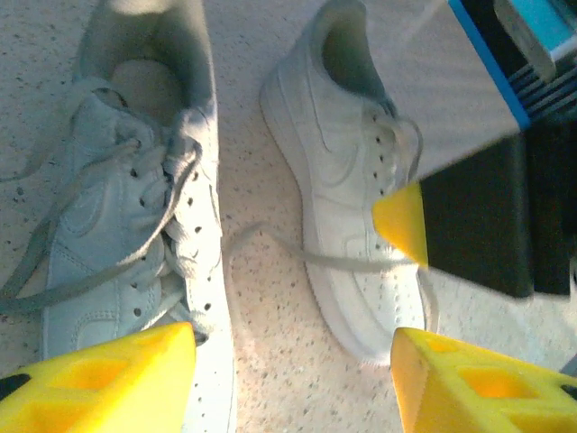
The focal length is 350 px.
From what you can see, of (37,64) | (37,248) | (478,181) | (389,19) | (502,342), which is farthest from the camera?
(389,19)

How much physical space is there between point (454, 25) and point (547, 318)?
528 millimetres

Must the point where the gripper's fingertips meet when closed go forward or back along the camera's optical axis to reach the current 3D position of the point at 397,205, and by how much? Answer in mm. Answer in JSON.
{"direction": "forward", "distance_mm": 53}

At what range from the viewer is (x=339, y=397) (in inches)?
10.37

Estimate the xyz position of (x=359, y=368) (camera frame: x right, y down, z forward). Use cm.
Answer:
(5.7, 12.2, 28.1)

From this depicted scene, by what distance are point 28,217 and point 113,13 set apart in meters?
0.131

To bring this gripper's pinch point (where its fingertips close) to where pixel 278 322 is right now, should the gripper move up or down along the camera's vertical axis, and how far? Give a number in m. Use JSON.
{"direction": "down", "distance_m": 0.046}

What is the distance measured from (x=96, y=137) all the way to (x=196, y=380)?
12.3 cm

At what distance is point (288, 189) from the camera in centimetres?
31.7

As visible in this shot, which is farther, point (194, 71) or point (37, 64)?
point (37, 64)

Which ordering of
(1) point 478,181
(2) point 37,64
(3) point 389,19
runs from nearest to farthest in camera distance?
1. (1) point 478,181
2. (2) point 37,64
3. (3) point 389,19

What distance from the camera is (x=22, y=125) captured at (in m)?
0.233

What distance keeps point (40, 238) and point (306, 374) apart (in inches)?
7.86

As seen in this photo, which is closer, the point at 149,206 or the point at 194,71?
the point at 149,206

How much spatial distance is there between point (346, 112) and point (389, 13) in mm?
390

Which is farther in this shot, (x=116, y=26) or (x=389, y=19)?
(x=389, y=19)

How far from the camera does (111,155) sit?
0.157 meters

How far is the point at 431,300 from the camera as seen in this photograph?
34.6cm

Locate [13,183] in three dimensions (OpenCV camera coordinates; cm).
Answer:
(-17.2, -2.0, 21.7)

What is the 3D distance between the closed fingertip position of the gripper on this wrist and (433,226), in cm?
7.4

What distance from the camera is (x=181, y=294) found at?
16.5cm

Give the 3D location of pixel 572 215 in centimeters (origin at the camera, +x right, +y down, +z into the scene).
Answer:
(9.3, 0.0, 11.4)

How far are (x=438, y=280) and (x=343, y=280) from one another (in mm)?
158

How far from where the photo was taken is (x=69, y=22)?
27.8cm

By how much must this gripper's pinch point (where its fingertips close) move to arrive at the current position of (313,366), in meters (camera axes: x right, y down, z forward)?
(0.017, 0.079, 0.170)

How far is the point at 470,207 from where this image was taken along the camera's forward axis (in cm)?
12.4

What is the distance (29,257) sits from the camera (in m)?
0.205
